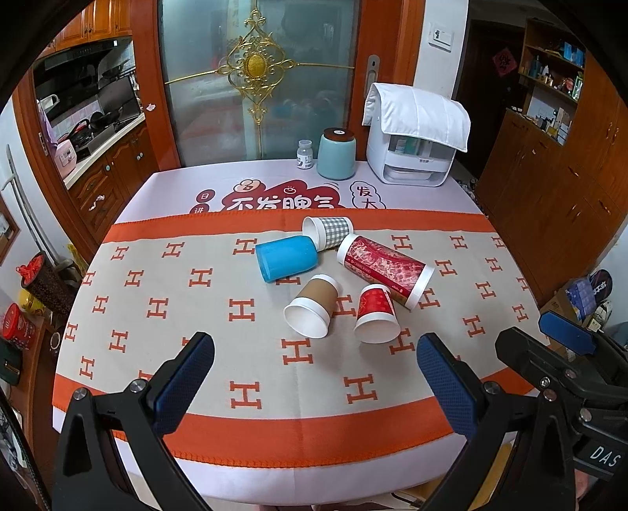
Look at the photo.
<question>I'm checking: the orange-and-beige cloth located at (196, 299) further than 100 centimetres from the camera?</question>
<answer>No.</answer>
<question>Now find how far the orange-and-beige cloth located at (196, 299) is from the grey checked cup located at (329, 231). (Unit: centimetres) Roughly is fine. Spell it out.</question>
<answer>Twenty-nine centimetres.</answer>
<question>Can you measure the tall red patterned cup located at (387, 269) to the small white bottle located at (305, 154), in centimetres? Roughly is fine. Spell it out.</question>
<answer>Forty-eight centimetres.</answer>
<question>how far away is the blue cup located at (285, 258) from the camera in this shot
(Unit: centimetres) Roughly is fine. Spell it out.</question>
<answer>Forty-three centimetres.</answer>
<question>The tall red patterned cup located at (387, 269) is how far from the camera, in centimetres? Roughly is fine. Spell it out.</question>
<answer>Forty centimetres.</answer>
<question>i need the depth for the small red cup located at (377, 315)
(Unit: centimetres) Roughly is fine. Spell it out.</question>
<answer>Thirty-five centimetres.</answer>
<question>Report the depth value at the teal canister located at (336, 154). (Unit: centimetres) Roughly is fine. Spell it out.</question>
<answer>Sixty-three centimetres.</answer>
